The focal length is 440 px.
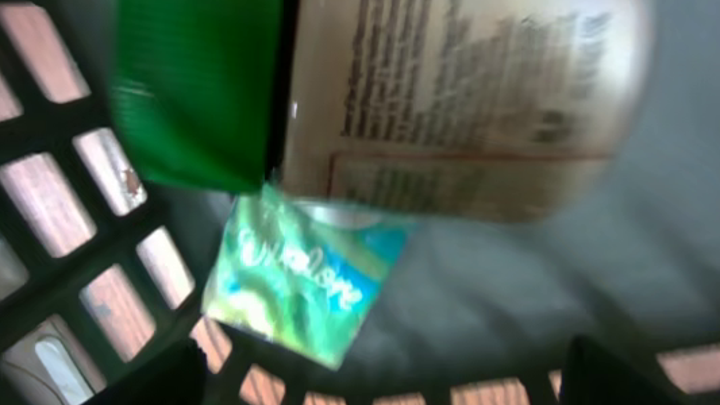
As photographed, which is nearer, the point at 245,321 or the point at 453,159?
the point at 453,159

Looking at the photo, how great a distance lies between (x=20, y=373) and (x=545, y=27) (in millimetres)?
126

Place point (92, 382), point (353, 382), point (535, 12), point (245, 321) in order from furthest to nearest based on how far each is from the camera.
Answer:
point (353, 382)
point (245, 321)
point (92, 382)
point (535, 12)

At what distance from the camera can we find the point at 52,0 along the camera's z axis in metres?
0.124

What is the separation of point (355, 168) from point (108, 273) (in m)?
0.090

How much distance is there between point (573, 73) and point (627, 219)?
102mm

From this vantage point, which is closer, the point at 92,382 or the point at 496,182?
the point at 496,182

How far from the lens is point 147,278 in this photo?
0.137 metres

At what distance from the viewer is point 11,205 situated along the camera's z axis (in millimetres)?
104

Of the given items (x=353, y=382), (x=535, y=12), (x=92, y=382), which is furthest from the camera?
(x=353, y=382)

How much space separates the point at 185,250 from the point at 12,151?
6.0 cm

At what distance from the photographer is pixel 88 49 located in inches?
5.20

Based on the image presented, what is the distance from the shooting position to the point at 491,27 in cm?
6.4

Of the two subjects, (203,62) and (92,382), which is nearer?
(203,62)

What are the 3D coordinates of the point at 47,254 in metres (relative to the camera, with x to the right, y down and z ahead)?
(-0.077, 0.013, 0.110)

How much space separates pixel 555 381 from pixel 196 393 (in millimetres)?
123

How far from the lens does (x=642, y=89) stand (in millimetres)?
129

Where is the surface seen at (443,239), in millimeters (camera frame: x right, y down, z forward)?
(30, 13, 158)

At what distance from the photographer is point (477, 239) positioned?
0.156 m

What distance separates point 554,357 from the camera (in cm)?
15.9

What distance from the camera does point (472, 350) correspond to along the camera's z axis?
16.8cm

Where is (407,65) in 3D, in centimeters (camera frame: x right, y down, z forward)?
(0.7, -2.0, 6.6)

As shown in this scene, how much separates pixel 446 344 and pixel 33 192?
14.3cm
